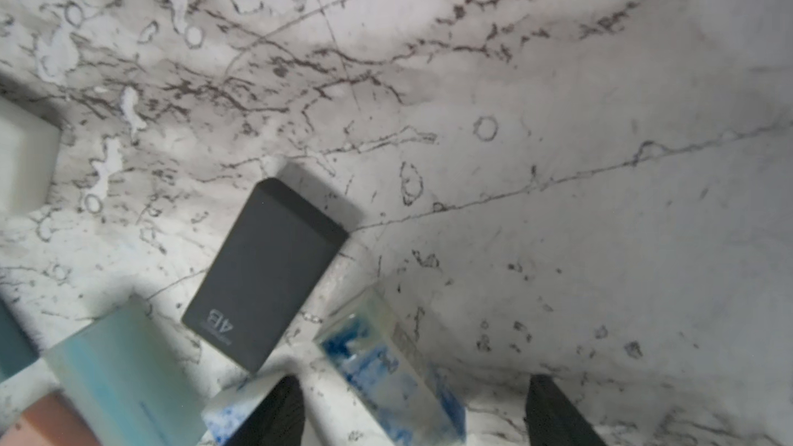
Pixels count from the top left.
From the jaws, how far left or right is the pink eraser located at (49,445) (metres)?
About 0.116 m to the left.

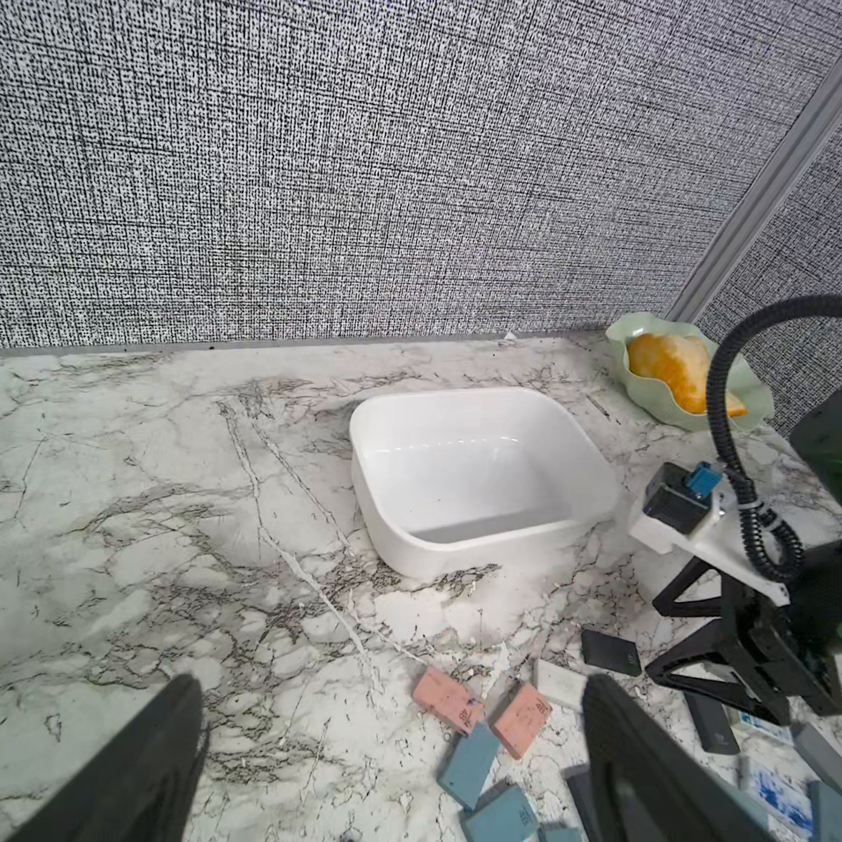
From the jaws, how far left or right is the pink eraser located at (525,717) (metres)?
About 0.099 m to the right.

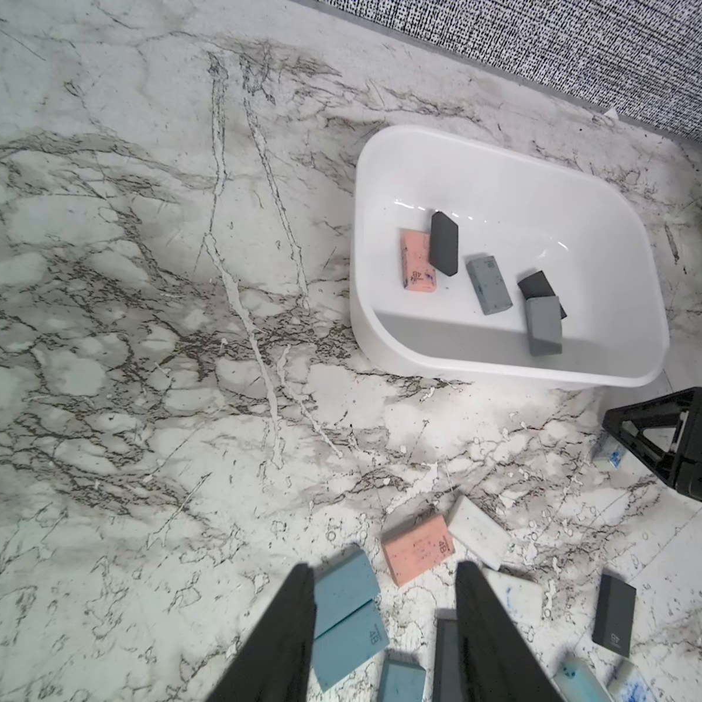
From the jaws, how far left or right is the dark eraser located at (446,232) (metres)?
About 0.053 m to the right.

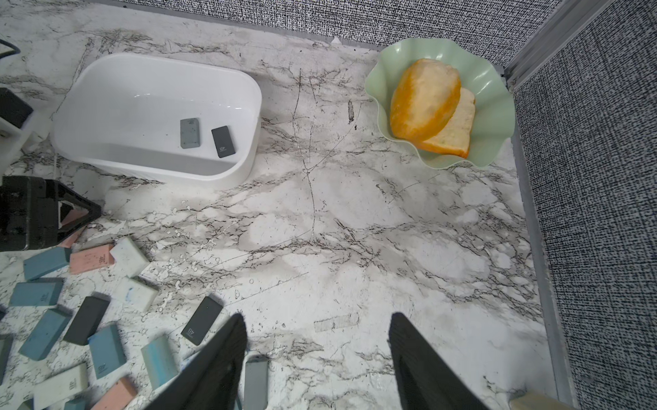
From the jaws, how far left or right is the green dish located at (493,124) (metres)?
About 0.265 m to the right.

